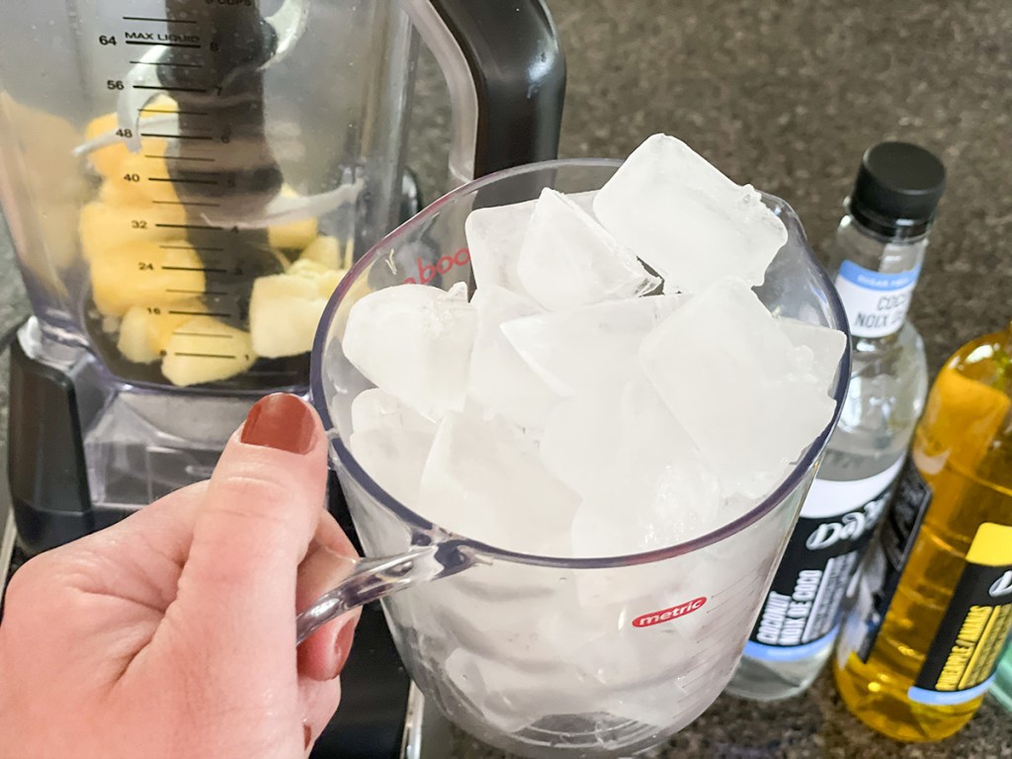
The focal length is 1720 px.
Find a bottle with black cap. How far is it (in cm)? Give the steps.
Pixel: (862, 426)
Endpoints: (786, 698), (919, 146)
Size in the image = √((919 − 786)² + (698 − 146)²) = 568 px
Real size ≈ 23.6 cm
Distance = focal length × real size ÷ size in the image = 1720 × 23.6 ÷ 568 = 71.5 cm
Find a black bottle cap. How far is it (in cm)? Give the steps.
Pixel: (897, 190)
Endpoints: (872, 229), (923, 148)
Size in the image = √((923 − 872)² + (229 − 148)²) = 96 px
Real size ≈ 3.7 cm
Distance = focal length × real size ÷ size in the image = 1720 × 3.7 ÷ 96 = 66.3 cm
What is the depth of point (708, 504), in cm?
54.7
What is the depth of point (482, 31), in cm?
60.5
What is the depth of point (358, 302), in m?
0.591
